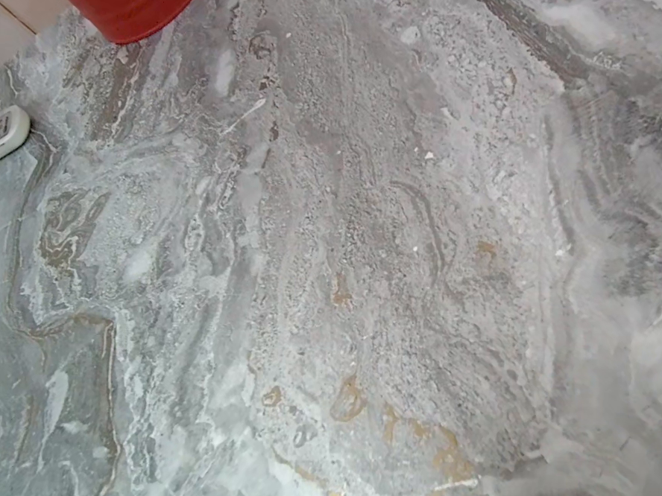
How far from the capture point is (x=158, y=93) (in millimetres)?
335

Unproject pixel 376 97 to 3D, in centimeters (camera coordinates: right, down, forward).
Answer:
(2.4, -6.7, 24.7)

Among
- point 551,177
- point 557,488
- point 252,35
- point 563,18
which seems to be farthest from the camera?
point 252,35

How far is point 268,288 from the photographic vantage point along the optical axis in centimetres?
23.0

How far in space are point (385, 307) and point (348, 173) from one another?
67mm

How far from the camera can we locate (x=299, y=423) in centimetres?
19.5

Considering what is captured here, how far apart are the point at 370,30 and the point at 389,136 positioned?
68 mm

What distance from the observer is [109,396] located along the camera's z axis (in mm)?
249

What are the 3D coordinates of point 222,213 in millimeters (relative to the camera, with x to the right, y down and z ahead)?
(-51, -15, 265)

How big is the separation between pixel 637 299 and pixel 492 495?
0.08 metres

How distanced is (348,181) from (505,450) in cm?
13.0

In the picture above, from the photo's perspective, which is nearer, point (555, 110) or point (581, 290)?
point (581, 290)

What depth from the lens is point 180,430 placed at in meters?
0.22

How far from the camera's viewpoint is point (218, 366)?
0.23 metres

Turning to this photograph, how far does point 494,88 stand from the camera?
215 mm

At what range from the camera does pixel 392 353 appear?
18.7 centimetres

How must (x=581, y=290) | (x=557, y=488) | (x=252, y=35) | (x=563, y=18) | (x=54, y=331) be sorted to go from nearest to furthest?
1. (x=557, y=488)
2. (x=581, y=290)
3. (x=563, y=18)
4. (x=54, y=331)
5. (x=252, y=35)

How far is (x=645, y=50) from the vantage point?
18.6 centimetres

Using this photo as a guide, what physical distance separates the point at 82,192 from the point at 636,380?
30.9 centimetres

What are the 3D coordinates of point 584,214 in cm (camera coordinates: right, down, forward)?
(9.3, -1.2, 17.2)

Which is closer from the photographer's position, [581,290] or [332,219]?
[581,290]

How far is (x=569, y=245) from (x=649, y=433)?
66mm

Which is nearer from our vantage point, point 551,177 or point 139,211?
point 551,177
